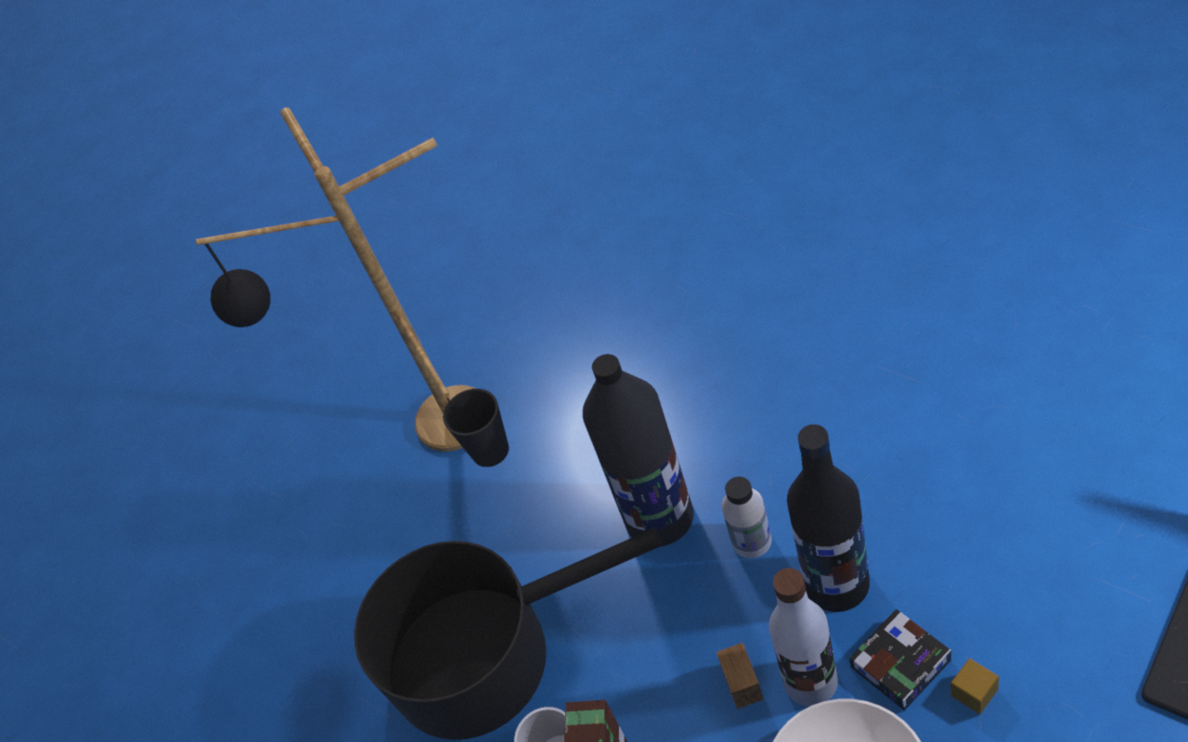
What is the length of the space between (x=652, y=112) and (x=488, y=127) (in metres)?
0.278

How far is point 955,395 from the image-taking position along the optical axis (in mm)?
1620

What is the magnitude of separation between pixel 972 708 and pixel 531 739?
0.478 metres

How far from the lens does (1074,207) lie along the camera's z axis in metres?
1.763

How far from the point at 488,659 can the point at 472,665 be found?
20 mm

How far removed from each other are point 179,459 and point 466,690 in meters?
0.680

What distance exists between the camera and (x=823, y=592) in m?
1.446

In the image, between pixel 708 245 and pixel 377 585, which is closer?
pixel 377 585

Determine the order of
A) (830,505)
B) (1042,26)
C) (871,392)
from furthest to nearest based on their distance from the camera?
(1042,26)
(871,392)
(830,505)

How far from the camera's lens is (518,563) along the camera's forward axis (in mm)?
1613

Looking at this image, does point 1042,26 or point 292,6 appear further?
point 292,6

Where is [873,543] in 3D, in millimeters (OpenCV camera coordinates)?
(330, 204, 1520)

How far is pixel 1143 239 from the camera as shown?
1.703 meters

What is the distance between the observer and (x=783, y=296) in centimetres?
178.2

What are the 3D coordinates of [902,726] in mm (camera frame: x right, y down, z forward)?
(322, 371, 1344)

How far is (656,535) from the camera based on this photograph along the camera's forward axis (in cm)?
143.2

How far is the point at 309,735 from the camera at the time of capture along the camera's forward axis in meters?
1.532

